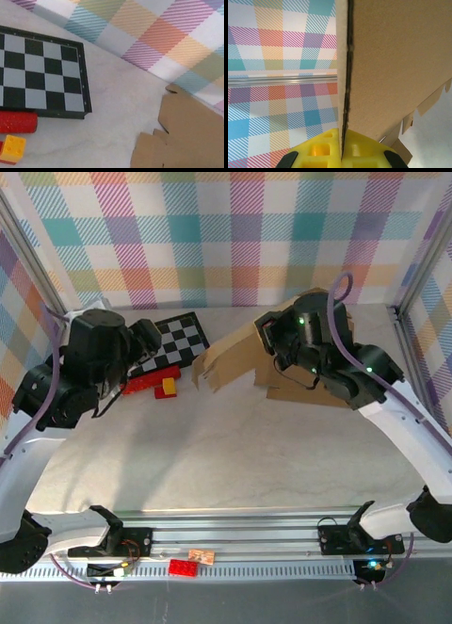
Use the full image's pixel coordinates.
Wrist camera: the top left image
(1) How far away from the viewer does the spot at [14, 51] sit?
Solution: 51.6 centimeters
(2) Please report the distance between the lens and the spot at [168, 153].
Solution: 63.4 centimeters
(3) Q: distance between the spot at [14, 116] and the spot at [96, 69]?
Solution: 26.6 centimeters
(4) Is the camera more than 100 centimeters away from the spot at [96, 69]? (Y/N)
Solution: N
